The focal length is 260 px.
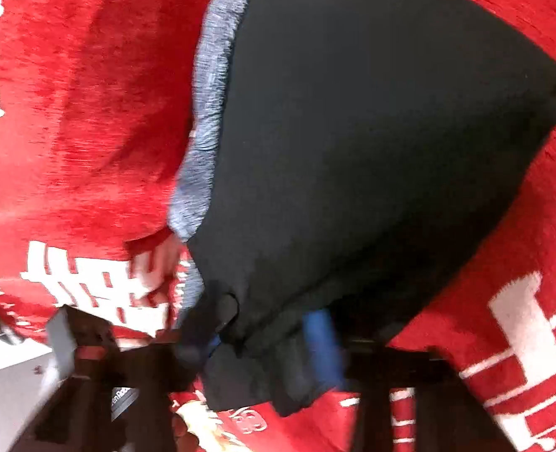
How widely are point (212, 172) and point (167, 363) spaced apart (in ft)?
0.381

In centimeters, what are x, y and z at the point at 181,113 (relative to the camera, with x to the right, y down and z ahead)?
(-9.4, -11.0, 22.3)

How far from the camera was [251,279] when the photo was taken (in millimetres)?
145

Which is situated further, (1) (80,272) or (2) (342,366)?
(1) (80,272)

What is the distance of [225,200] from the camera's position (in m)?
0.153

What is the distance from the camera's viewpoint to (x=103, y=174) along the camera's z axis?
0.222m

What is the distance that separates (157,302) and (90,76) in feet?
1.446

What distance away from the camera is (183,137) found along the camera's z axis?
24.9 cm

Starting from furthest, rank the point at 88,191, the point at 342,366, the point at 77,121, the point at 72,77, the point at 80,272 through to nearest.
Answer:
the point at 80,272
the point at 88,191
the point at 77,121
the point at 72,77
the point at 342,366

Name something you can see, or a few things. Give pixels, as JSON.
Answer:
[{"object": "folded pants", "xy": [374, 125]}]

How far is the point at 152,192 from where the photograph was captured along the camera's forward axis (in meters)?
0.278

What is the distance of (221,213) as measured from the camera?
157 millimetres

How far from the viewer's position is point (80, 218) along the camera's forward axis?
0.248 metres

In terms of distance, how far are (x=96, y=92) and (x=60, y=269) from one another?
29.8 centimetres

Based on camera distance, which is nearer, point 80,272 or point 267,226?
point 267,226

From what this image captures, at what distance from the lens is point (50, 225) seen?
9.28 inches

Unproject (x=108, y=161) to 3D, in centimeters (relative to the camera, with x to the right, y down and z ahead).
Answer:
(-16.8, -6.4, 21.0)

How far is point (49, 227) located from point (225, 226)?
278mm
